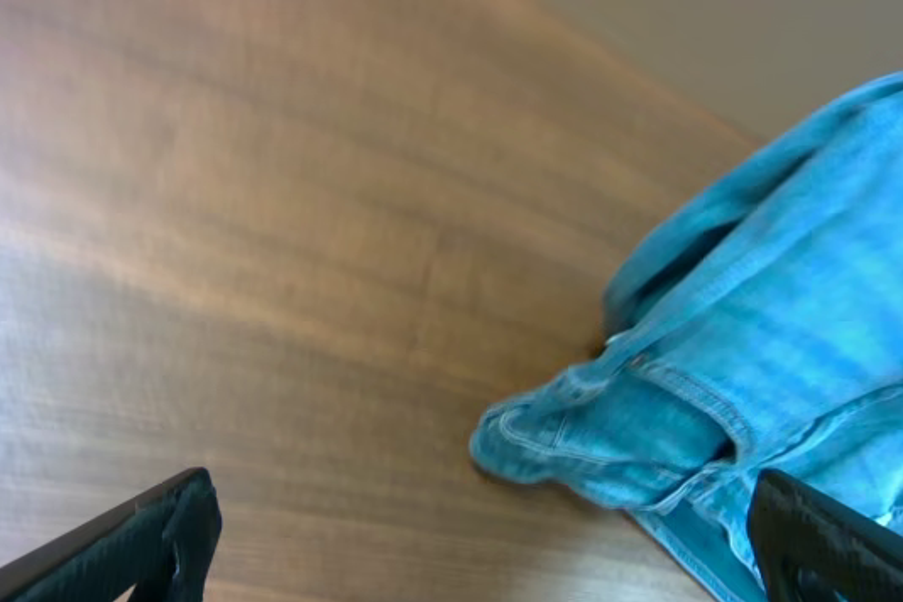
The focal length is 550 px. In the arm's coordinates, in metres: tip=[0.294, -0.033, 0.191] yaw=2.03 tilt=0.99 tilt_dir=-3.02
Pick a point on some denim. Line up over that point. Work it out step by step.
Denim: at (812, 357)
Spot straight below the gripper: (288, 536)
Gap right in the image ~ 0.199 m
Gap up in the image ~ 0.078 m
Image right, in the arm's axes = (cos(yaw), sin(yaw)) = (cos(2.03), sin(2.03)) = (-0.443, 0.896)
Image up, in the arm's axes = (-sin(yaw), cos(yaw)) = (-0.896, -0.443)
Move = gap right * image right + gap up * image up = 0.199 * (-0.443, 0.896) + 0.078 * (-0.896, -0.443) = (-0.158, 0.144) m
Target = tip + move = (0.294, -0.033) + (-0.158, 0.144) = (0.136, 0.111) m
Distance to move = sqrt((-0.158)**2 + 0.144**2) = 0.214 m
Lined up before moving (within 0.02 m)? 0.214 >= 0.02, so no
